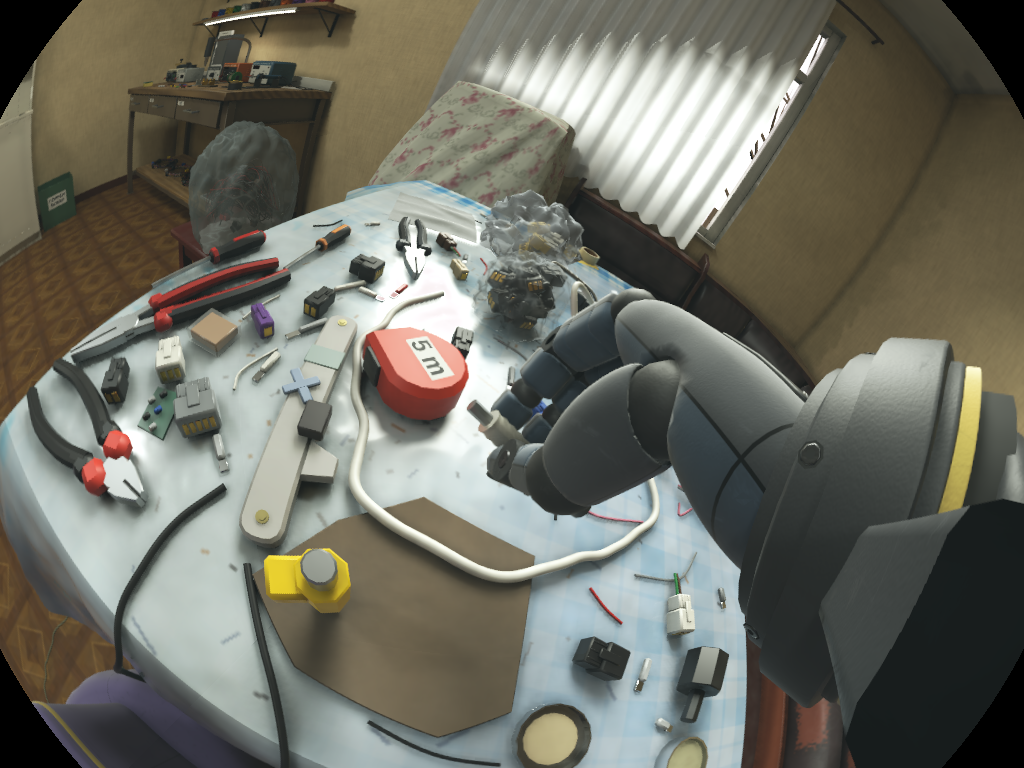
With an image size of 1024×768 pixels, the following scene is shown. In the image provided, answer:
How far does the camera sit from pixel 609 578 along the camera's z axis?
0.678 ft

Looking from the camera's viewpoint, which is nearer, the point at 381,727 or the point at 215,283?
the point at 381,727

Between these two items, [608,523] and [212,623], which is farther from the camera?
[608,523]

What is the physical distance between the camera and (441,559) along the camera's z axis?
0.170 metres

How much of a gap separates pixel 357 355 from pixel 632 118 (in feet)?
4.078

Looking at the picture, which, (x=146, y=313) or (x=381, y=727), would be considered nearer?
(x=381, y=727)

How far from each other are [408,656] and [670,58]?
4.944ft

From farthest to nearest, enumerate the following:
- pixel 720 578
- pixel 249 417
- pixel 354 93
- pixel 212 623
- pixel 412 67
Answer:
1. pixel 354 93
2. pixel 412 67
3. pixel 720 578
4. pixel 249 417
5. pixel 212 623

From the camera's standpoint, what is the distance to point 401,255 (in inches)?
14.80

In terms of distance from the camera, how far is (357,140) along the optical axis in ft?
4.118

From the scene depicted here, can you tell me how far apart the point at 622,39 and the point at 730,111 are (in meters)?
0.449

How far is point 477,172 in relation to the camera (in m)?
0.754

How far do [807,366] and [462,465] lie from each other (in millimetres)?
1531

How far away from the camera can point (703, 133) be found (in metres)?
0.849

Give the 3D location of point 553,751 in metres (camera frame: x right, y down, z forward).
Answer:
(0.022, 0.196, 0.109)

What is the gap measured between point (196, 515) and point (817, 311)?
1815mm

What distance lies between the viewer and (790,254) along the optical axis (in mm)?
1010

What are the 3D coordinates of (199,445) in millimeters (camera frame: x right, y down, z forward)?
(-184, 36, 144)

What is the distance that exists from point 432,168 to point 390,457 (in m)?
0.826

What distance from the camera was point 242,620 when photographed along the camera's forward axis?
10.2cm

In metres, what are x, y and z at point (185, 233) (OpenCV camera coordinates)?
(-0.962, -0.444, 0.630)

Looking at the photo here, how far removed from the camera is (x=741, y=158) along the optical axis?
0.840 m

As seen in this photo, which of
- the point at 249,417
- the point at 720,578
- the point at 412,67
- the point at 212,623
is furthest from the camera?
the point at 412,67
